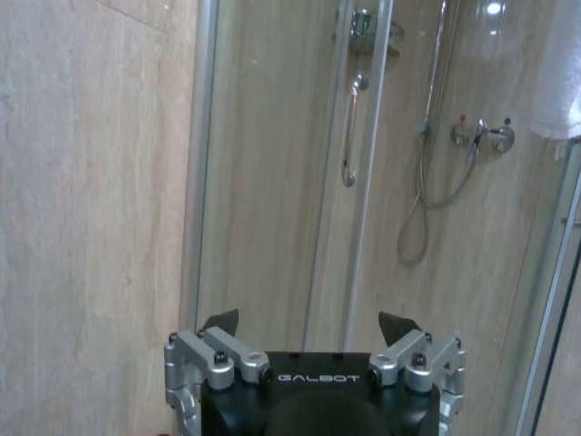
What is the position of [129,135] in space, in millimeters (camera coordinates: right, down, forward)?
(-358, -139, 635)

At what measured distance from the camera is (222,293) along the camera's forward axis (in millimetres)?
750

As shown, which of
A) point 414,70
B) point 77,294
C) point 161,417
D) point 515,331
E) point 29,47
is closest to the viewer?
point 29,47

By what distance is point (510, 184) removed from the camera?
1.10 metres

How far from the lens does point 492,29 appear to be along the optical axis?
1121 mm

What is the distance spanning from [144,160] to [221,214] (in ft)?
0.64

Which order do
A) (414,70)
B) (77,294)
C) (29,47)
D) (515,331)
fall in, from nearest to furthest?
(29,47), (77,294), (515,331), (414,70)

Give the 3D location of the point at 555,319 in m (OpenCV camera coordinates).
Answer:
(0.628, 0.177, 0.719)

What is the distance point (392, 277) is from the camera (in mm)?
1354

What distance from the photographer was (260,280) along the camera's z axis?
682 millimetres

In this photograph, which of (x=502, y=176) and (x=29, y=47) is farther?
(x=502, y=176)

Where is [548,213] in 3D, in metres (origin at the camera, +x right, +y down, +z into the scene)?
(0.880, -0.023, 1.031)

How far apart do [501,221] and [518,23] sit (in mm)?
538

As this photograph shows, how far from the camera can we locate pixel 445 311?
123.7 centimetres

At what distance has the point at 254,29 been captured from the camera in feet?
2.16

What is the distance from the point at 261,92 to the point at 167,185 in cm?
29.2

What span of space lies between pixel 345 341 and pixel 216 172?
43.1cm

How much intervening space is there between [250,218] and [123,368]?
41.7 centimetres

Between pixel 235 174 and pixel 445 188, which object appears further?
pixel 445 188

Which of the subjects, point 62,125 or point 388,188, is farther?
point 388,188

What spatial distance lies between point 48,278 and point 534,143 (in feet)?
4.66

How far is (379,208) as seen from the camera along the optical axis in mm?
1376

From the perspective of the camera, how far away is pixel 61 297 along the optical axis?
0.58 m
